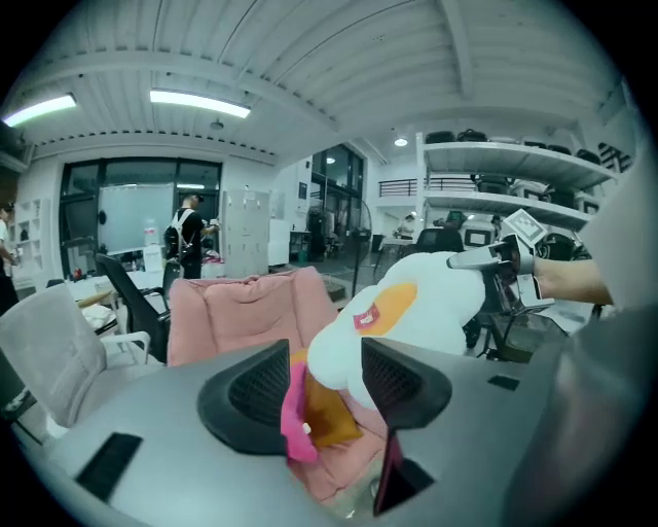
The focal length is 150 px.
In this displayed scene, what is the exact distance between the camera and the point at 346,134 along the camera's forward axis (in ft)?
6.638

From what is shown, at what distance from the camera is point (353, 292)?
191.5cm

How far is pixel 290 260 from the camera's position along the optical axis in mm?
3949

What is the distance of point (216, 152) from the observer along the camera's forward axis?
2.387 metres

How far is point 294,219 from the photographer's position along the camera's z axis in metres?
4.069

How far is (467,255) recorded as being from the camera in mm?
177

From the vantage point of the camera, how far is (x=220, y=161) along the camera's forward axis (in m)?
2.602

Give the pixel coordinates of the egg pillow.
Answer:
[422, 300]

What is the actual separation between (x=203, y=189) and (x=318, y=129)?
8.582 feet

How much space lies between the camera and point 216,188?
9.174ft

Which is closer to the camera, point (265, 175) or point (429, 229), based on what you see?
point (429, 229)

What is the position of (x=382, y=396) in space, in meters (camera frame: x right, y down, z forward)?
(0.033, 0.073, 0.068)

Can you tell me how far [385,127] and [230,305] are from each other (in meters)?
2.659

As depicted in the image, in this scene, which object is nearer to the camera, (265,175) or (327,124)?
(327,124)

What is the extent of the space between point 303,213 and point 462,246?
13.095ft

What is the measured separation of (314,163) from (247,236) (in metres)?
3.420

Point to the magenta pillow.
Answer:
(297, 422)

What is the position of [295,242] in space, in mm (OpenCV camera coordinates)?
(-757, -622, 4083)

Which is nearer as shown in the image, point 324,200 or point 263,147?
point 263,147
